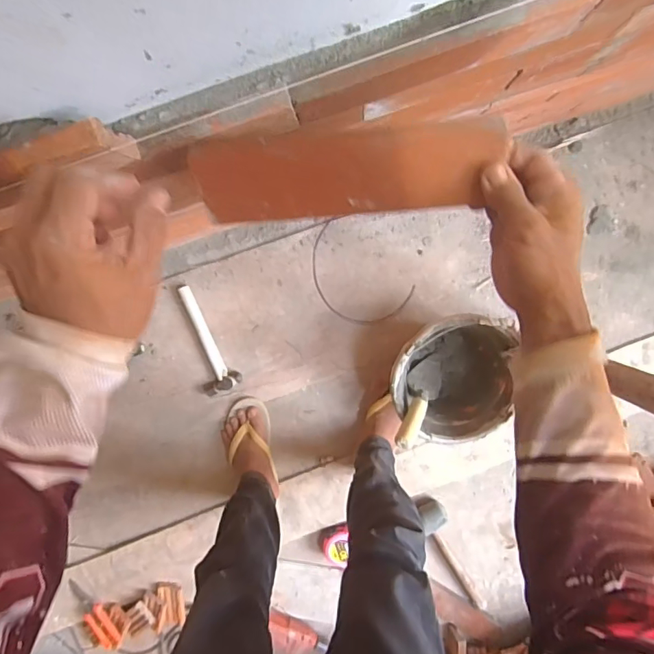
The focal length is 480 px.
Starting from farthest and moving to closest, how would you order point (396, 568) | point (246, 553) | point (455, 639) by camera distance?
point (455, 639) → point (246, 553) → point (396, 568)

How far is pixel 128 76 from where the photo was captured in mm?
314

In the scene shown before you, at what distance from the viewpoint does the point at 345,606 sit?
676mm

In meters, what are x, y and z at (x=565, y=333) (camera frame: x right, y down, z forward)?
(0.175, 0.005, 0.353)

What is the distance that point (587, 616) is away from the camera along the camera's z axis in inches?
12.49

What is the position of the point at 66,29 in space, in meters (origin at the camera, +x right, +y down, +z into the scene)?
(-0.131, -0.150, 0.242)

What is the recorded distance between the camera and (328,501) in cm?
114.8

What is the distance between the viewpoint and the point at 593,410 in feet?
1.118

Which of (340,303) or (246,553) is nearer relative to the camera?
(246,553)

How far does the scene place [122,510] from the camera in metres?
1.194

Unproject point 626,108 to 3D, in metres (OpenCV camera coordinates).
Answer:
(0.599, -0.436, 0.960)

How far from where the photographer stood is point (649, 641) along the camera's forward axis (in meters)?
0.294

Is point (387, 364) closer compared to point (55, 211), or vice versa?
point (55, 211)

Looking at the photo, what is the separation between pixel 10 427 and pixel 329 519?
99.0 cm

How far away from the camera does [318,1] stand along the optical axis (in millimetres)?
292

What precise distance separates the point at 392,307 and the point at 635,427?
0.601 m

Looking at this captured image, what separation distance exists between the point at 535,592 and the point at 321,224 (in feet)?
2.690

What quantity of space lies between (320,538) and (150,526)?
414 millimetres

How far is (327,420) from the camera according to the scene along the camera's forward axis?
44.30 inches

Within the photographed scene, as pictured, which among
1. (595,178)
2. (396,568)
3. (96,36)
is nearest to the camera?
(96,36)

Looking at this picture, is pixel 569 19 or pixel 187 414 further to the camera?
pixel 187 414

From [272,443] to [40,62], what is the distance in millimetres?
967

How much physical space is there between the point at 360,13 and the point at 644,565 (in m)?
0.415
